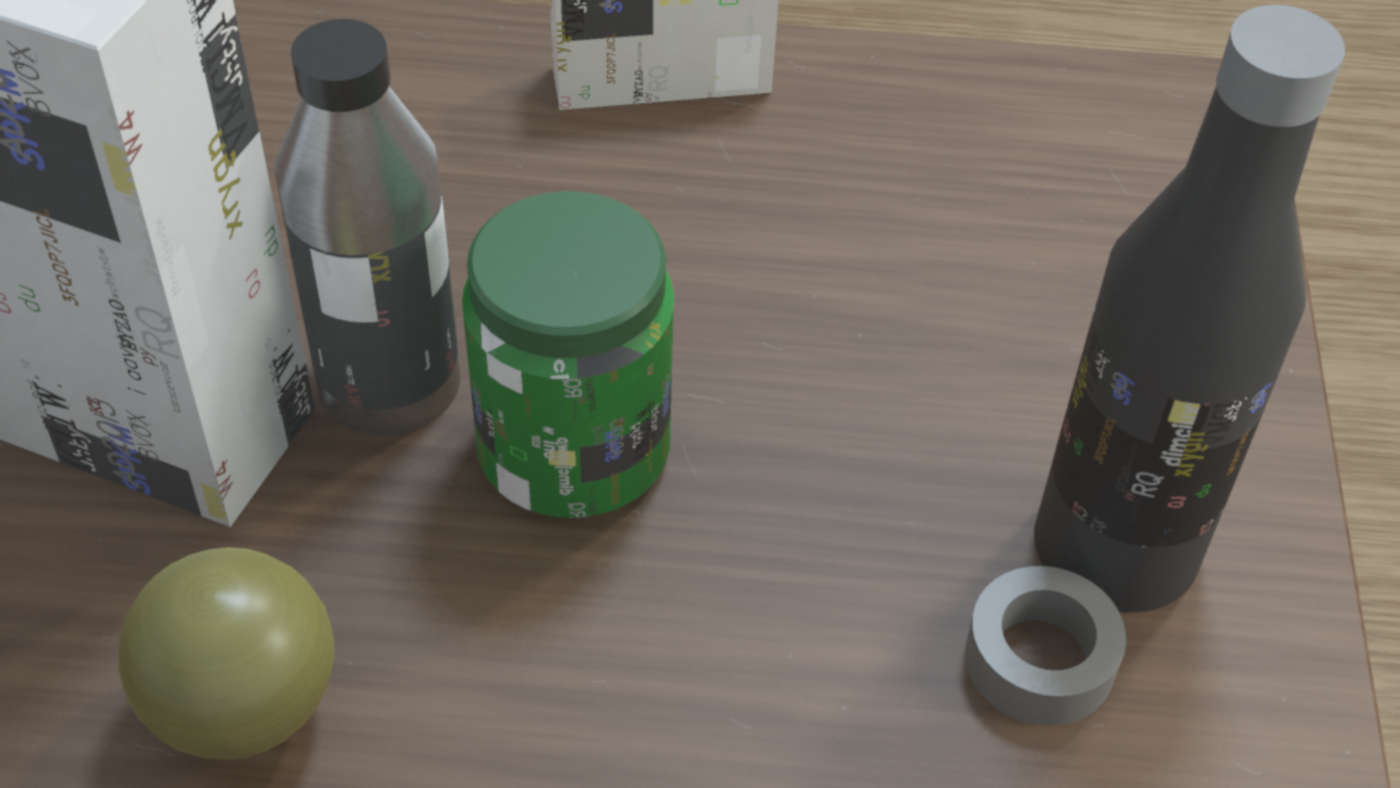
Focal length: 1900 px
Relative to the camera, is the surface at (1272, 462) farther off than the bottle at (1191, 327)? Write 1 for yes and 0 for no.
1
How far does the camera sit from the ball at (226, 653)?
approx. 57.3 centimeters
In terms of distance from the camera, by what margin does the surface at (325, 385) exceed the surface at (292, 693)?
approx. 11.1 centimeters
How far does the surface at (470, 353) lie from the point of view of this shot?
approx. 64.0 centimeters
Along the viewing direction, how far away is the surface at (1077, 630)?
approx. 65.3 centimeters
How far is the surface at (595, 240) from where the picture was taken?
approx. 63.0 centimeters
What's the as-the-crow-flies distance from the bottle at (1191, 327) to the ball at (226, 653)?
approx. 30.3 centimeters
